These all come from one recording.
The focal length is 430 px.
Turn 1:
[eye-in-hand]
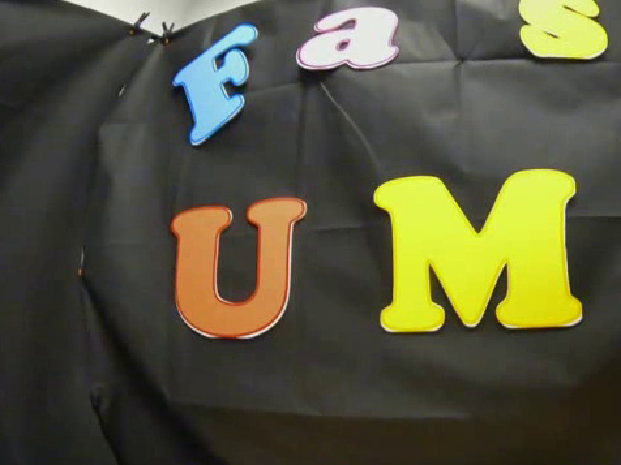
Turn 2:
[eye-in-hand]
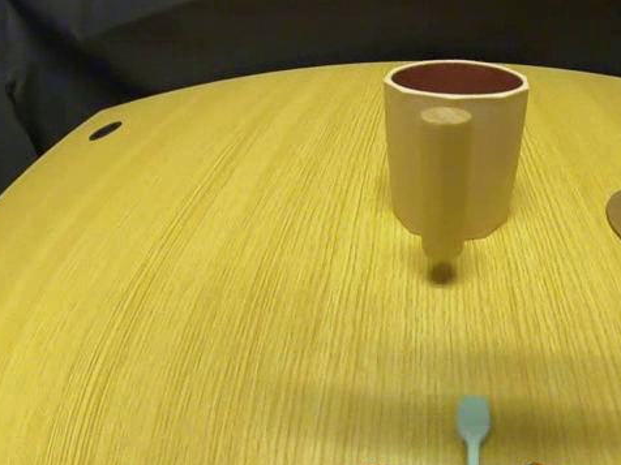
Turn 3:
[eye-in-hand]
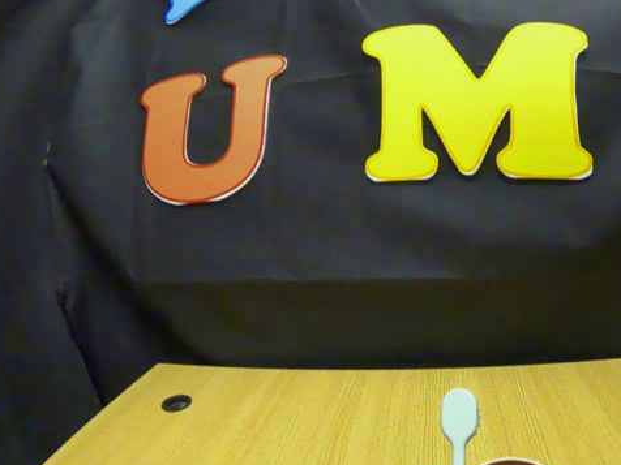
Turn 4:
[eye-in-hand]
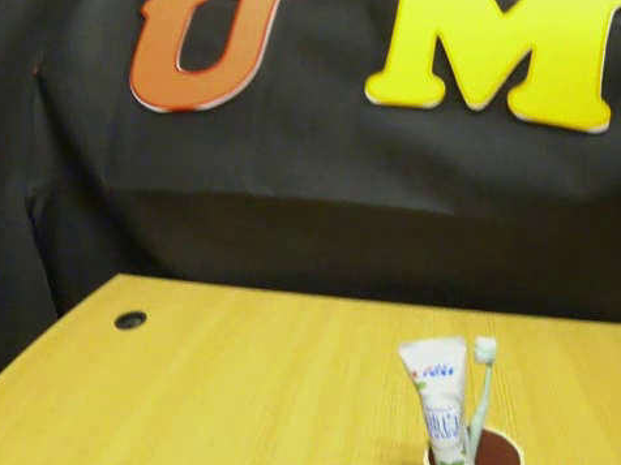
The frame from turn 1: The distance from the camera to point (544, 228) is 0.597 meters.
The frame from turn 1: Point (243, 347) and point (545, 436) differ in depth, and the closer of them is point (545, 436).
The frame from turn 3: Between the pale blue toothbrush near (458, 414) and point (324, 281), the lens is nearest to the pale blue toothbrush near (458, 414).
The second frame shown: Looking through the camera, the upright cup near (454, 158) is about 0.157 meters away.
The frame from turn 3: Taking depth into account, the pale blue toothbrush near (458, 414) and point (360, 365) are 0.557 meters apart.
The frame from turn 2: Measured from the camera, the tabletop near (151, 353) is 0.208 meters away.
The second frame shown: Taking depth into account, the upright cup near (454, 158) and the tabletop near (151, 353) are 0.184 meters apart.
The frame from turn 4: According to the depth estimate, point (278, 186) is 0.625 meters from the camera.
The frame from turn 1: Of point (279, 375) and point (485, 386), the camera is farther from point (279, 375).
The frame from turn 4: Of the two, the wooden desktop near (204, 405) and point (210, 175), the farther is point (210, 175).
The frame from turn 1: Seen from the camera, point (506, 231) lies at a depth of 0.617 meters.
